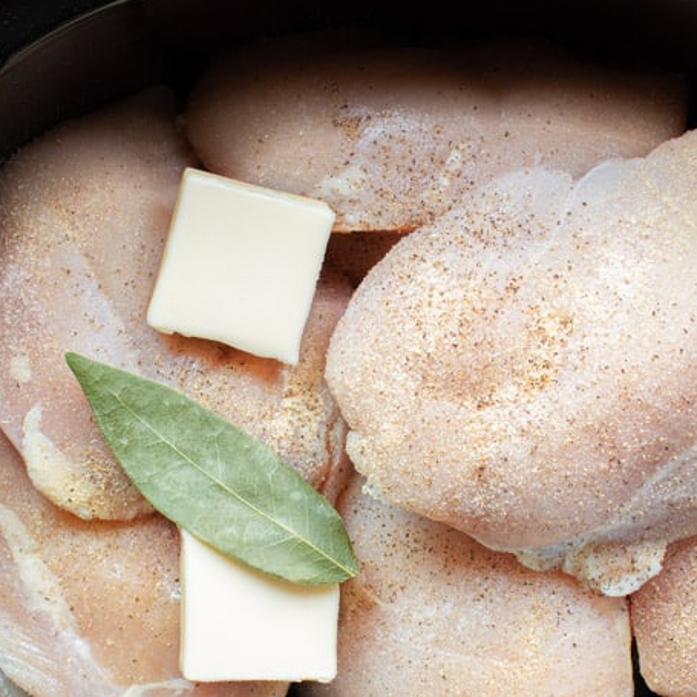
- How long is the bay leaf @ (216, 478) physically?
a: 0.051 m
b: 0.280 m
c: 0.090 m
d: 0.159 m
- c: 0.090 m
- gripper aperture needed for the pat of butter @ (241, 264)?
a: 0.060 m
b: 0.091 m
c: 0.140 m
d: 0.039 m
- d: 0.039 m
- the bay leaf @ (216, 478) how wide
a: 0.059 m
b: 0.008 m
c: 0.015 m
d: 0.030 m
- d: 0.030 m
